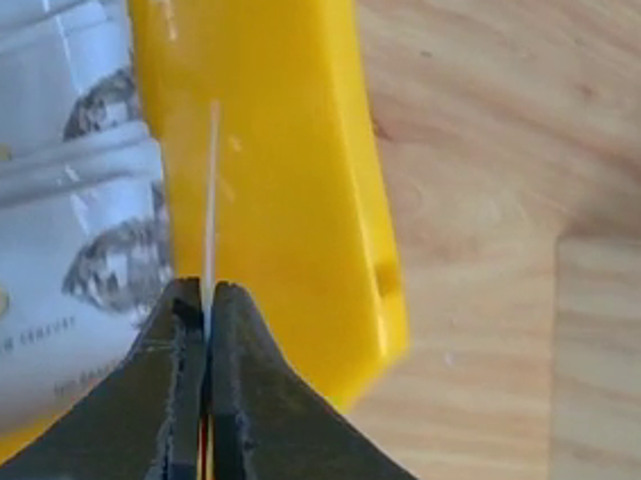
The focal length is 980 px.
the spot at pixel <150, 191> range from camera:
0.238 m
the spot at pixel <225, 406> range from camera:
0.097 m
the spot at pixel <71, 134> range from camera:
0.224 m
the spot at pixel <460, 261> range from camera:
0.329 m
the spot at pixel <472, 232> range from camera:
0.331 m
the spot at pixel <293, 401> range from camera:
0.100 m
